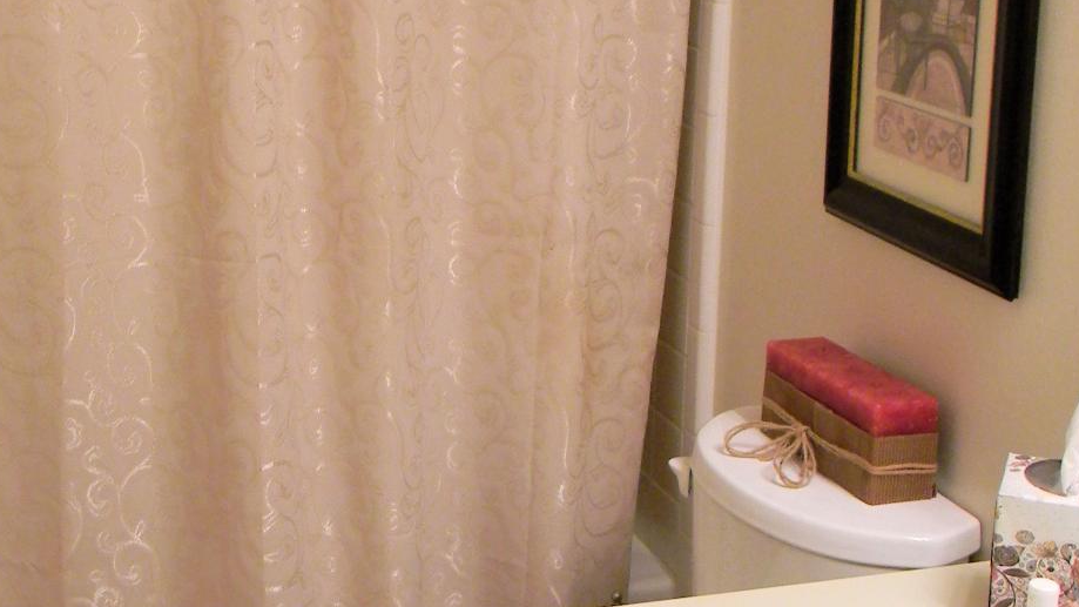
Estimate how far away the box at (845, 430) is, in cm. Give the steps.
Endpoints: (763, 378), (937, 470)
Actual size ≈ 22.2 cm
Apparent size = √((937 - 763)² + (470 - 378)²) = 197 px
Focal length ≈ 1900 px
Depth = focal length · actual size / apparent size = 1900 · 22.2 / 197 = 214.1 cm
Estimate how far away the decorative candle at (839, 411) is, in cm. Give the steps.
Endpoints: (763, 379), (937, 470)
Actual size ≈ 22.1 cm
Apparent size = √((937 - 763)² + (470 - 379)²) = 196 px
Depth = focal length · actual size / apparent size = 1900 · 22.1 / 196 = 214.2 cm
